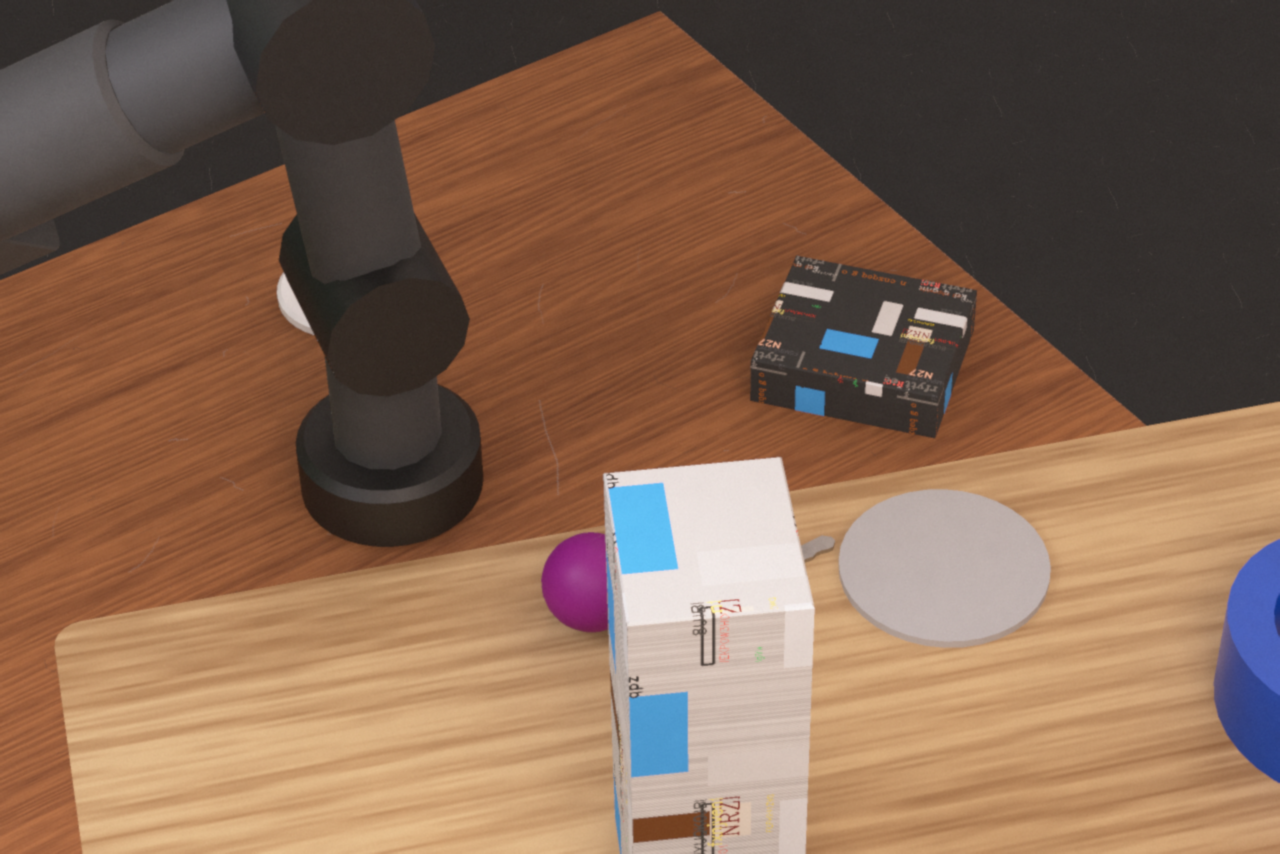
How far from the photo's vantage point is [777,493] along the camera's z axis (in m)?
1.069

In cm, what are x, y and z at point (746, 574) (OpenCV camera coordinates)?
(3.7, 5.1, 104.0)

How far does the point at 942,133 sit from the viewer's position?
2.966 m

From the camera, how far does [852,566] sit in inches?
51.41

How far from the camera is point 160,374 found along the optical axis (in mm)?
1410

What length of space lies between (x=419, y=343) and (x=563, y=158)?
294mm

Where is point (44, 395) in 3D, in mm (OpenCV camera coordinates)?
(-279, -15, 1400)

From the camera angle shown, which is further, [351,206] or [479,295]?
[479,295]

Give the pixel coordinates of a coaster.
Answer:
(944, 568)

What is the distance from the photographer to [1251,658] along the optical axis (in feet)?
3.951

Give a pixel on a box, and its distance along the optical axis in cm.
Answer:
(863, 346), 137.7 cm

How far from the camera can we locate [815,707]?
1252mm

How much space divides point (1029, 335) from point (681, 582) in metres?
0.431

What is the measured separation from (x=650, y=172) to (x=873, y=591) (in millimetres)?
313

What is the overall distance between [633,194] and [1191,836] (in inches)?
18.51

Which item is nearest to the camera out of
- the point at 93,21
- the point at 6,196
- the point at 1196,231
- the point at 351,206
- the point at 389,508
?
the point at 6,196

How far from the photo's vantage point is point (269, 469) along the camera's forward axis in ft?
4.468

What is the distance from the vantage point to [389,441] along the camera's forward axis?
1.299 meters

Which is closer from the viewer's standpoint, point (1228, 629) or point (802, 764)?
point (802, 764)
